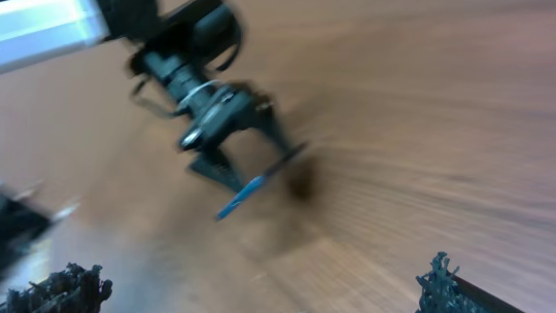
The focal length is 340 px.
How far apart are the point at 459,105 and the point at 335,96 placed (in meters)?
0.184

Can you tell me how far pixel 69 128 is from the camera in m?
0.840

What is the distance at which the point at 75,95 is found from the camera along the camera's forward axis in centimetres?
82.8

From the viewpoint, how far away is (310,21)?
735 millimetres

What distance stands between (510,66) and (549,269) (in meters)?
0.237

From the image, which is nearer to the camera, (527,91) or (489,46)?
(527,91)

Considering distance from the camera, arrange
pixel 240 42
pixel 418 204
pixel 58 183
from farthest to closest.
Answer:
pixel 58 183
pixel 240 42
pixel 418 204

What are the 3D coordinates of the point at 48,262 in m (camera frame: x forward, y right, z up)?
(0.689, -0.494, -0.228)

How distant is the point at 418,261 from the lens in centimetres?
30.4

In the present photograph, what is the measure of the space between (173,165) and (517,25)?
586 millimetres

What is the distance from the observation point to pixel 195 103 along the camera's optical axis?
35.4 cm

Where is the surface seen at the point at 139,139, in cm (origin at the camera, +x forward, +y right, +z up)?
(85.1, -36.0, 4.4)

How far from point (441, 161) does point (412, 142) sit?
0.143 feet

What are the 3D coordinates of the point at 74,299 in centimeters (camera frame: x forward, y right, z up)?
(7.9, -5.0, -3.5)

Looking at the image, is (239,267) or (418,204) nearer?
(418,204)

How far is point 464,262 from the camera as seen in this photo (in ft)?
0.933

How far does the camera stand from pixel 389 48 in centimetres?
52.7

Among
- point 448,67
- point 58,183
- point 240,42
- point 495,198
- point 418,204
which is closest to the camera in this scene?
point 495,198

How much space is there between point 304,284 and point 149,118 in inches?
28.02

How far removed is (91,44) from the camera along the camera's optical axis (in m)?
0.317

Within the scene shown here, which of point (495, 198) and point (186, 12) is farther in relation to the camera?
point (186, 12)

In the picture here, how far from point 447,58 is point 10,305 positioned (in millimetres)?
498

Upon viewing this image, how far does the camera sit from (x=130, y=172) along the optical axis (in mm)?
749
